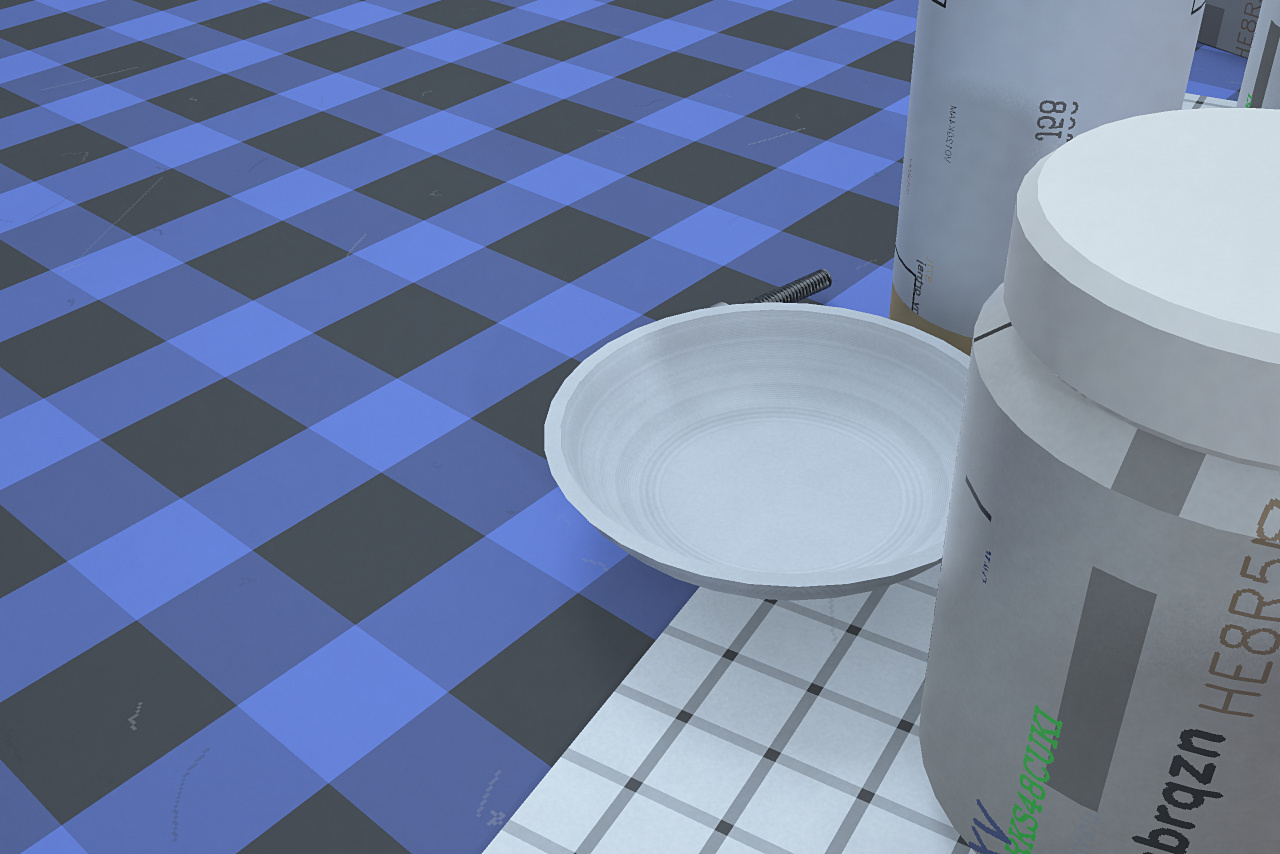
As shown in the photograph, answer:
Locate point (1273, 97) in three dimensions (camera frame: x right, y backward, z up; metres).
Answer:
(0.146, -0.299, 0.076)

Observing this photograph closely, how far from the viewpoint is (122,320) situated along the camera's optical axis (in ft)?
1.034

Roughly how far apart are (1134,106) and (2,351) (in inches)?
9.95

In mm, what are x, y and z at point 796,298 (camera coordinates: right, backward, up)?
(37, -306, 30)

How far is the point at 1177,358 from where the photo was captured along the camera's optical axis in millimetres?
124

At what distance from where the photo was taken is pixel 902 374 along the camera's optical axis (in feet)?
0.856

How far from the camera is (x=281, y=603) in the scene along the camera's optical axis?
232 millimetres

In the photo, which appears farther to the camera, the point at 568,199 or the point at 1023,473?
the point at 568,199

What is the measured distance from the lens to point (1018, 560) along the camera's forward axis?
149 mm

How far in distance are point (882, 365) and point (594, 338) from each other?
0.072 metres

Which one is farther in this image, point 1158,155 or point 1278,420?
point 1158,155

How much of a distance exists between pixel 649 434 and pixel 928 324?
6.5 cm

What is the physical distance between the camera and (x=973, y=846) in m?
0.178

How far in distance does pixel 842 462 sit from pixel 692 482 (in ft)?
0.098

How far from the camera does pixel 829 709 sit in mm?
207

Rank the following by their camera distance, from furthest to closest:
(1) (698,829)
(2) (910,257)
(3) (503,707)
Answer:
(2) (910,257) > (3) (503,707) > (1) (698,829)

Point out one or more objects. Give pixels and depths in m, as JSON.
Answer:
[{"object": "bowl", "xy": [766, 447], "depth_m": 0.258}]

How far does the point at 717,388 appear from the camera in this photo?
10.56 inches
